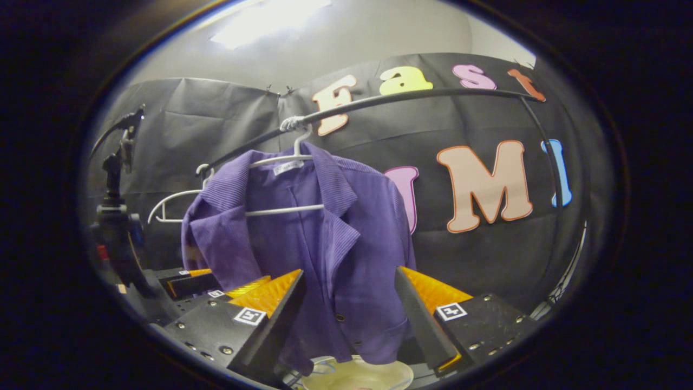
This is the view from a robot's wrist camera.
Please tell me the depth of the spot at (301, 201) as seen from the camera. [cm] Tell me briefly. Around 28.5 cm.
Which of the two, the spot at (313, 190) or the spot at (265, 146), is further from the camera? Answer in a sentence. The spot at (265, 146) is further.
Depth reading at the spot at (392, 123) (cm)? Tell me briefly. 64.3 cm or so.
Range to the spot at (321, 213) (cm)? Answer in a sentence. Its depth is about 28.2 cm.
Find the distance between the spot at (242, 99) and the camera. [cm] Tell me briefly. Depth: 74.9 cm.
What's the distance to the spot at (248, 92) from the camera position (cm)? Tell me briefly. Close to 78.9 cm.
